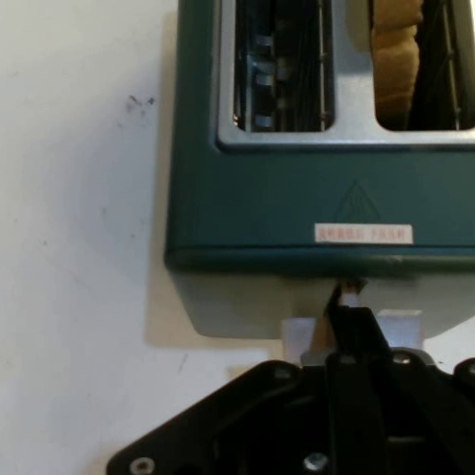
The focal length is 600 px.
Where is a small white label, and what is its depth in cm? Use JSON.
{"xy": [398, 235], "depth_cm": 19.0}
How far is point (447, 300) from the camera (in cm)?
22.9
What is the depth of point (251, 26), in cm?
31.7
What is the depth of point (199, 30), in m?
0.219
